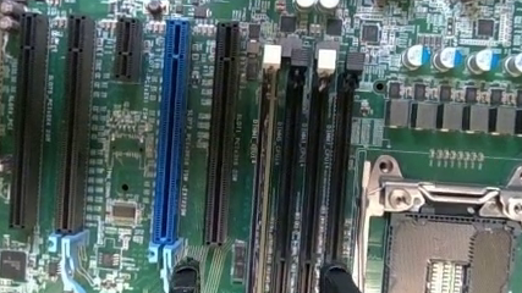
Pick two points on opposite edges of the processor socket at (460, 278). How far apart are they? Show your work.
True size ≈ 4.9 cm
Endpoints: (385, 271), (507, 283)
Size in the image = sqrt((507 - 385)^2 + (283 - 271)^2) = 123 px
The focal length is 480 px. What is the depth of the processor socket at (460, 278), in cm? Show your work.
Depth = focal length * true size / size in the image = 480 * 4.9 / 123 = 19.1 cm
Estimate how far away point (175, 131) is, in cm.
19.4
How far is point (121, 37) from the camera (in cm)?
19.3
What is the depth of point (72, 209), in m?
0.198
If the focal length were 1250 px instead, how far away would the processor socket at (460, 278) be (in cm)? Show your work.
Depth = focal length * true size / size in the image = 1250 * 4.9 / 123 = 49.8 cm
